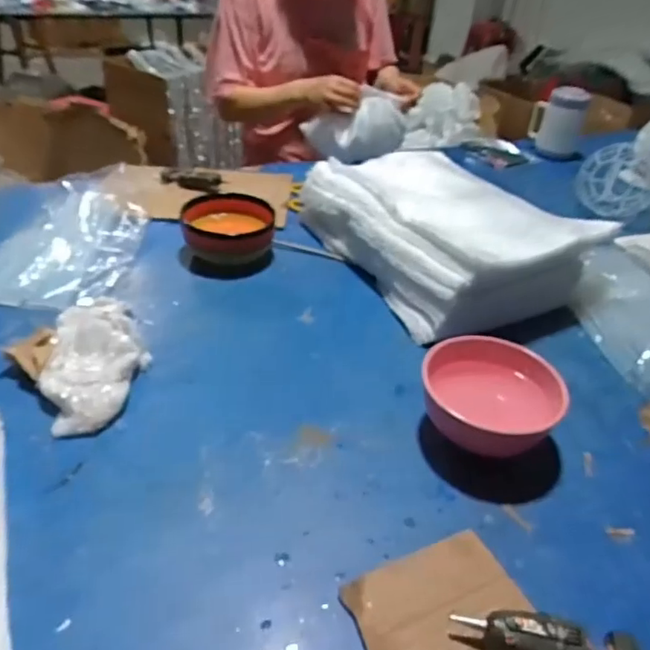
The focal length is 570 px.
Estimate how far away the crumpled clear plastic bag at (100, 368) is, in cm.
68.1
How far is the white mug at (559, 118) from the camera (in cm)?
137.5
